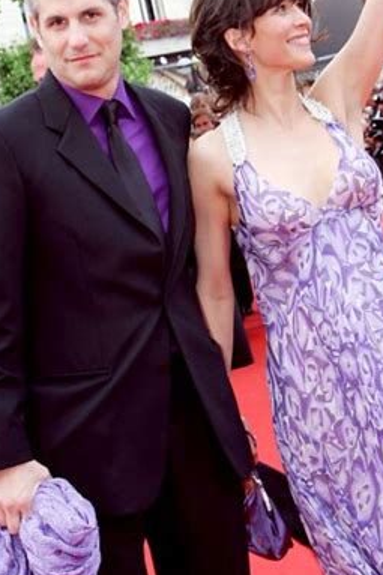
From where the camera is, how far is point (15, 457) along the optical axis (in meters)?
2.15

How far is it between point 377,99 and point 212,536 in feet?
34.0

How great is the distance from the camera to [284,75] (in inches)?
103

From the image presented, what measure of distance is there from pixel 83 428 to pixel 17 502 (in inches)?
7.1

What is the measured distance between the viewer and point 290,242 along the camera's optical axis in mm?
2519

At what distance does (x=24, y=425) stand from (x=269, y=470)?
0.88 m

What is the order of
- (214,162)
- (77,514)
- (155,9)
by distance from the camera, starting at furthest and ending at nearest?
(155,9), (214,162), (77,514)

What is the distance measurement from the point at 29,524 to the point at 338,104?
115cm

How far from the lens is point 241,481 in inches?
93.8

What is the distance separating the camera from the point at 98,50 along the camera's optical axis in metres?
2.31

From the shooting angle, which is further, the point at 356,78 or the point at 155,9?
the point at 155,9

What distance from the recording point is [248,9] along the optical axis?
2.57m

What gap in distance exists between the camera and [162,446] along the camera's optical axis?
2.27m

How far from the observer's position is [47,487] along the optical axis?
216 centimetres

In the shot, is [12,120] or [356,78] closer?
[12,120]

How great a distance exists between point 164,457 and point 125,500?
0.35ft

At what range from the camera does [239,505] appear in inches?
94.9

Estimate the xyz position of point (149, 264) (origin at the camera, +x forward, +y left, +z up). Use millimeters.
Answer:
(2251, 78, 42)

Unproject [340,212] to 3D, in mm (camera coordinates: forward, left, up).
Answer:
(2518, -309, 156)

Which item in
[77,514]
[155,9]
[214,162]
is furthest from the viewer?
[155,9]

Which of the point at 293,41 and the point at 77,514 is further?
the point at 293,41

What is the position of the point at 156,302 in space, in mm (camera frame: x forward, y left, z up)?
(2278, 64, -28)

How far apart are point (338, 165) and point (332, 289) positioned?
0.26 meters
